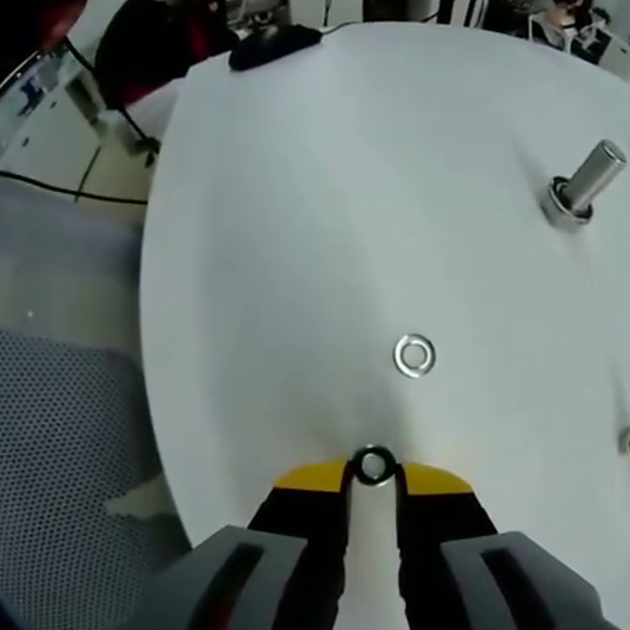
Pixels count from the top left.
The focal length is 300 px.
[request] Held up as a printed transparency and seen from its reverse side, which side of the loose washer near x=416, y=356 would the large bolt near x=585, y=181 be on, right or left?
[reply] left
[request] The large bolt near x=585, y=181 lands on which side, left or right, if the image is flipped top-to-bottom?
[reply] right
